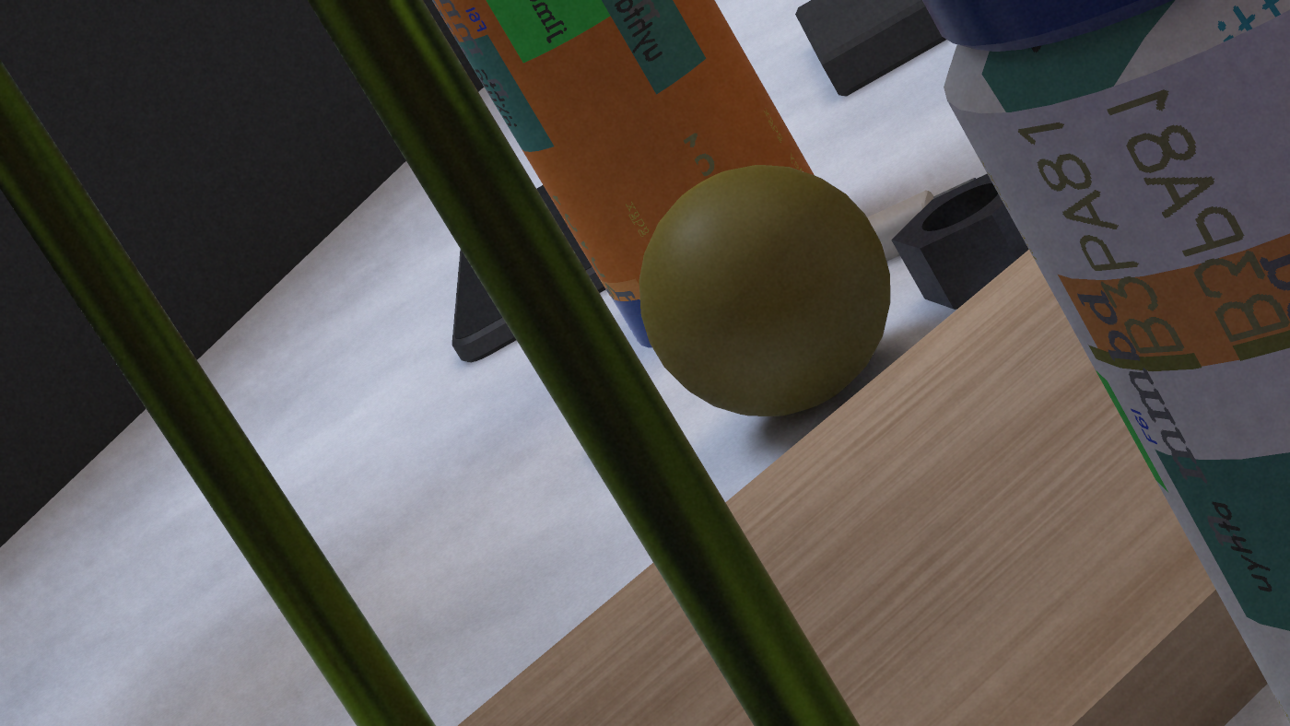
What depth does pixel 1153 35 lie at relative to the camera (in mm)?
295

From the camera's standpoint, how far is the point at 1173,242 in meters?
0.30

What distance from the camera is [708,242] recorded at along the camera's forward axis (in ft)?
2.00

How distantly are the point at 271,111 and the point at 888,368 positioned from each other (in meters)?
0.60

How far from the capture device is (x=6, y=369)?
97.5cm

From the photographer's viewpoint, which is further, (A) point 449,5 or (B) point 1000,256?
(A) point 449,5

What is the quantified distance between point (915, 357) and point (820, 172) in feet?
0.81

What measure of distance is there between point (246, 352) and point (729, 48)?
344 mm

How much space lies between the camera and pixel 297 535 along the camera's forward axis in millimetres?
506

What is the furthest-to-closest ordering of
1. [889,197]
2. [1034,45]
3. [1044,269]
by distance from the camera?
[889,197]
[1044,269]
[1034,45]

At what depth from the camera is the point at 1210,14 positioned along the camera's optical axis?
29.1 cm

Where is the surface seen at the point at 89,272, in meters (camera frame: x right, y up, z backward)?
(-0.097, 0.016, -0.488)

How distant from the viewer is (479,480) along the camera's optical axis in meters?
0.72

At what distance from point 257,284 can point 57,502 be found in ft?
0.52

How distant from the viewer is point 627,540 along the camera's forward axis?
623mm

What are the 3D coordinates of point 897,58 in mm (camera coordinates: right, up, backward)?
(79, 95, -872)

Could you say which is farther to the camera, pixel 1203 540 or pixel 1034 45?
pixel 1203 540
